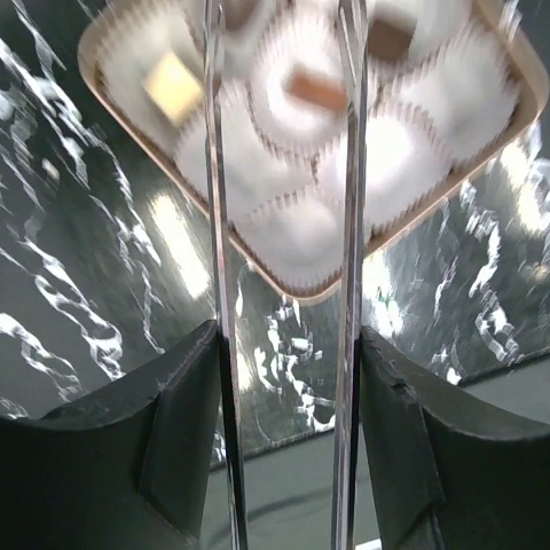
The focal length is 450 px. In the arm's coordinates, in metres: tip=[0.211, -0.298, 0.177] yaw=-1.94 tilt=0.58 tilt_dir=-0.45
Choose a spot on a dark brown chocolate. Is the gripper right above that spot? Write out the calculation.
Dark brown chocolate: at (390, 39)
Going straight down, the gripper lands at: (281, 244)
Gap right in the picture ~ 0.062 m
Gap up in the picture ~ 0.122 m
Picture right, in the arm's axes = (cos(yaw), sin(yaw)) = (cos(-1.94), sin(-1.94)) = (-0.361, -0.933)
Picture up, in the arm's axes = (-sin(yaw), cos(yaw)) = (0.933, -0.361)
Move = gap right * picture right + gap up * picture up = 0.062 * (-0.361, -0.933) + 0.122 * (0.933, -0.361) = (0.091, -0.102) m
New position = tip + move = (0.211, -0.298) + (0.091, -0.102) = (0.302, -0.400) m
Distance to move = sqrt(0.091**2 + (-0.102)**2) = 0.137 m
Lined up (within 0.02 m)? 0.137 >= 0.02, so no
